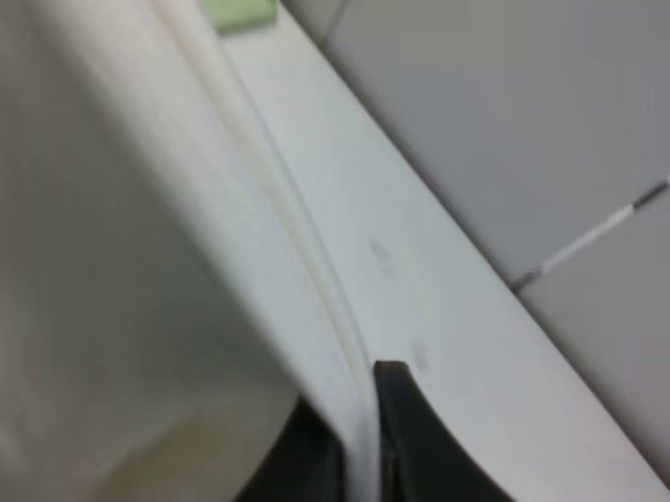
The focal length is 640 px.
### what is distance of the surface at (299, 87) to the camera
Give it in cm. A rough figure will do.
~83 cm

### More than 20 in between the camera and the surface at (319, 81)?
Yes

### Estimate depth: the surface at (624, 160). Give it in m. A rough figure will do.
~0.62 m

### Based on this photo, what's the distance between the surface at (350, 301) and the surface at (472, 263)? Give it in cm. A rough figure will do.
~18 cm

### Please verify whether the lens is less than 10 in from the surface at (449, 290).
No

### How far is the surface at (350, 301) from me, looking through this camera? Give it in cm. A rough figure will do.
~68 cm

